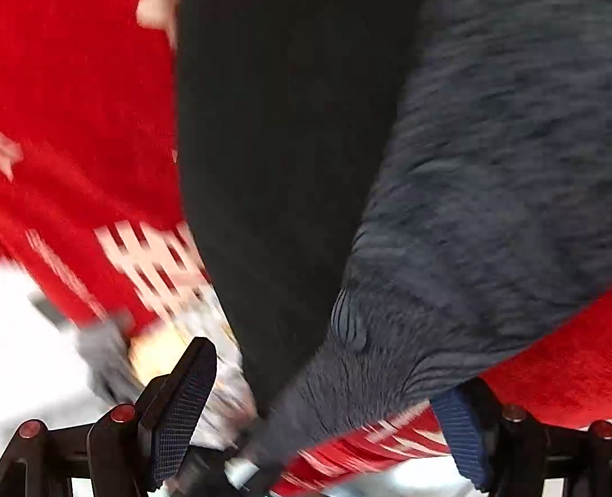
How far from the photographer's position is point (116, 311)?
0.817 metres

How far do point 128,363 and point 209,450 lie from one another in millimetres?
791

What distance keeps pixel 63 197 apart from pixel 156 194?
0.186 m

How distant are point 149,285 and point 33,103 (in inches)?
19.86

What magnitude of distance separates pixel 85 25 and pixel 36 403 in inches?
83.63

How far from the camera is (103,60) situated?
33.4 centimetres

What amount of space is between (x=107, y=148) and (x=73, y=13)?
0.215 metres

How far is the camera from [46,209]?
0.520 m

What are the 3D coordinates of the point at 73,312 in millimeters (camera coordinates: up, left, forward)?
(-171, 626, 780)

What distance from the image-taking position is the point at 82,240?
0.608m

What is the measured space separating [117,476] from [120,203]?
22.54 inches

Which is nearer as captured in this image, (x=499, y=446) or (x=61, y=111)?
(x=499, y=446)

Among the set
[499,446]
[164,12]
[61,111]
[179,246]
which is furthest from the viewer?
[179,246]

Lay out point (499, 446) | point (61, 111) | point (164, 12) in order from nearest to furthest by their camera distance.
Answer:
point (499, 446) < point (164, 12) < point (61, 111)

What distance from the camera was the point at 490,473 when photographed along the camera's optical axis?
62mm

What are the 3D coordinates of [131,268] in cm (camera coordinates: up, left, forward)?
(-4.4, 38.6, 70.5)

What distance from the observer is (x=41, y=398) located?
1451mm

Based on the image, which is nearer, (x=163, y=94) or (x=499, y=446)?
(x=499, y=446)

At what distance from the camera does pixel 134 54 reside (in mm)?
340

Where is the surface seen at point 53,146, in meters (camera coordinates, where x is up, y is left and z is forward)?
(0.154, 0.382, 0.411)

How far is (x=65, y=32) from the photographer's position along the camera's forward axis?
287 mm

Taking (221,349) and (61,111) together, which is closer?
(61,111)

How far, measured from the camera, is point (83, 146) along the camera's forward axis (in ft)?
1.405
